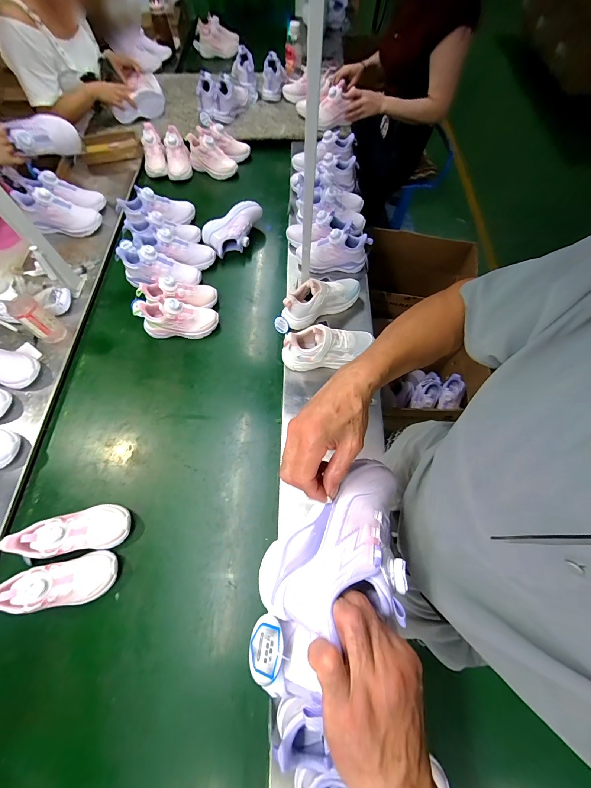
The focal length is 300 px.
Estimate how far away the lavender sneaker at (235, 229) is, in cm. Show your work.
Edge pixels: (204, 243), (262, 208)
Physical span across the view ≈ 21.0 cm
Span in the image = √((262 − 204)² + (243 − 208)²) = 68 px
Depth = focal length × physical span / span in the image = 300 × 21.0 / 68 = 92.6 cm
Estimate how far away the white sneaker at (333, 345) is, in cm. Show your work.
Edge pixels: (282, 348), (373, 341)
Physical span across the view ≈ 21.9 cm
Span in the image = √((373 − 282)² + (348 − 341)²) = 91 px
Depth = focal length × physical span / span in the image = 300 × 21.9 / 91 = 72.2 cm
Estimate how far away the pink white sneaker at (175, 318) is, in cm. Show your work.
Edge pixels: (132, 312), (218, 315)
Physical span across the view ≈ 22.8 cm
Span in the image = √((218 − 132)² + (315 − 312)²) = 86 px
Depth = focal length × physical span / span in the image = 300 × 22.8 / 86 = 79.5 cm
